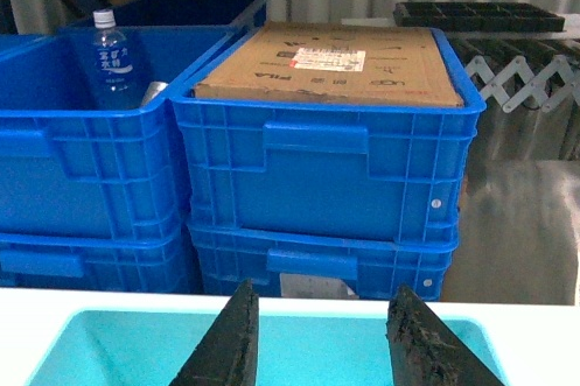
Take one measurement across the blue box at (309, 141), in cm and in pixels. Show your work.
Physical size ≈ 29.6 cm
Edges: (185, 147), (473, 135)
Size in the image = sqrt((473 - 185)^2 + (147 - 135)^2) = 288 px
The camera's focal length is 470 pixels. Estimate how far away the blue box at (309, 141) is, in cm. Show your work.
Distance = focal length * physical size / size in the image = 470 * 29.6 / 288 = 48.3 cm
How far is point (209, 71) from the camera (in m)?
0.584
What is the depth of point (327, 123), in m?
0.465
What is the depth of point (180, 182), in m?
0.551
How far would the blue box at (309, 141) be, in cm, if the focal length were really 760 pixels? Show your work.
Distance = focal length * physical size / size in the image = 760 * 29.6 / 288 = 78.1 cm
